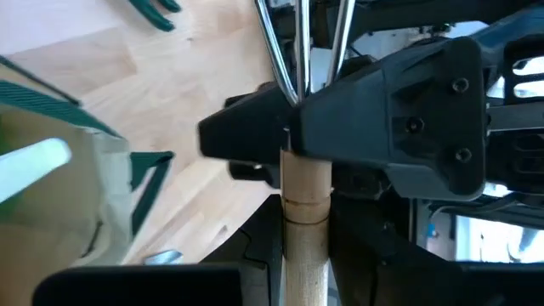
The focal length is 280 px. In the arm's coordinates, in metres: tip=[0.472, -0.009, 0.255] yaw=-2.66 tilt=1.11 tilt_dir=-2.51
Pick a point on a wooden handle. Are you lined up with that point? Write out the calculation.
Wooden handle: at (304, 171)
Spot straight below the gripper: (123, 171)
Offset right in the picture ≈ -0.022 m (measured parallel to the ground, though from here the point appears right of the landing spot)
Offset up in the picture ≈ 0.021 m
Picture right, in the arm's axes = (cos(yaw), sin(yaw)) = (cos(-2.66), sin(-2.66)) = (-0.886, -0.463)
Picture up, in the arm's axes = (-sin(yaw), cos(yaw)) = (0.463, -0.886)
Move = offset right × picture right + offset up × picture up = -0.022 × (-0.886, -0.463) + 0.021 × (0.463, -0.886) = (0.029, -0.008) m
New position = tip + move = (0.472, -0.009) + (0.029, -0.008) = (0.501, -0.017) m
Distance to move = √(0.029² + (-0.008)²) = 0.030 m
Lined up (within 0.02 m)? 0.030 ≥ 0.02, so no
